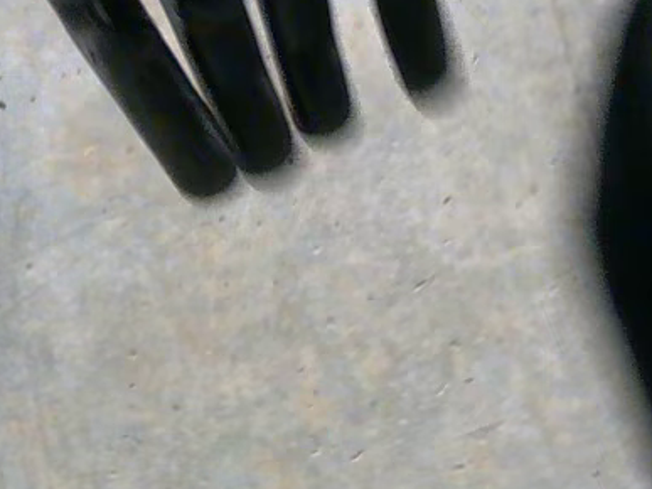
1. I want to know how far pixel column 427, row 424 is from pixel column 400, row 392. [cm] Round it.
3
2. How far is pixel column 518, row 466 located from pixel column 332, row 390? [cm] Round it.
15
3. What's the distance between pixel column 386, row 312 and pixel column 511, row 390? [cm] Round it.
11
4. From where this photo was taken, how far away is pixel column 390, row 135? [cm] Round it.
51
5. What's the z-distance of pixel column 386, row 312 from the camera? [cm] Round it.
51
6. Is the separation between pixel column 427, row 424 and the camera under 100 centimeters? (Y/N)
Y
7. Report the depth value at pixel column 332, row 390. [cm] Round it.
51
8. the depth at pixel column 511, row 390? [cm] Round it.
49
